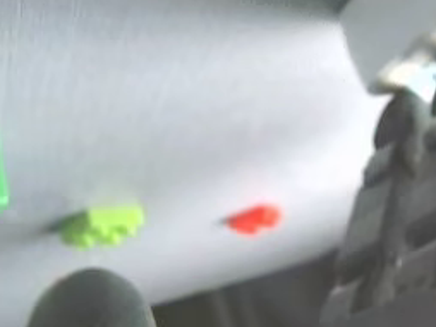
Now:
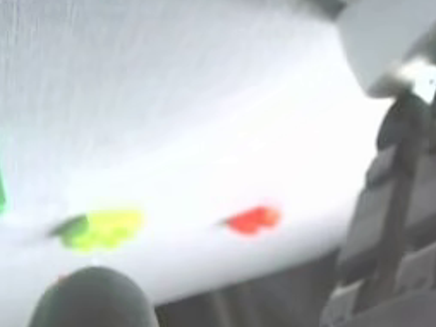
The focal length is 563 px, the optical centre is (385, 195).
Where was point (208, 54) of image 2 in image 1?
[212, 48]
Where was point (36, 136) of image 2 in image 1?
[38, 130]
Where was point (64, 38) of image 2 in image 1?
[68, 30]
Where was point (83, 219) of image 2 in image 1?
[84, 215]
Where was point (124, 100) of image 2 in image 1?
[127, 95]
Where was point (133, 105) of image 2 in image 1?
[135, 100]
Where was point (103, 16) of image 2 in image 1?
[108, 8]
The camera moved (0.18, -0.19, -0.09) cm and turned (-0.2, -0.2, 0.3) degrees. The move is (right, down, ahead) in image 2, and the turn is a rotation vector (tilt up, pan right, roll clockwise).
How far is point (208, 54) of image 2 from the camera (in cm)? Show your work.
In image 1: (212, 48)
Lens distortion: small
Corrected for the turn = (212, 48) rotated by (0.2, 0.2, -0.3) degrees = (213, 47)
Disparity in y = 47 - 54 = -7 px, too small to triangulate
Depth ≈ 20.2 cm
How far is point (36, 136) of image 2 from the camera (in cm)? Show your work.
In image 1: (38, 130)
Lens distortion: small
Corrected for the turn = (38, 130) rotated by (0.2, 0.2, -0.3) degrees = (40, 130)
Disparity in y = 130 - 136 = -6 px, too small to triangulate
Depth ≈ 20.7 cm
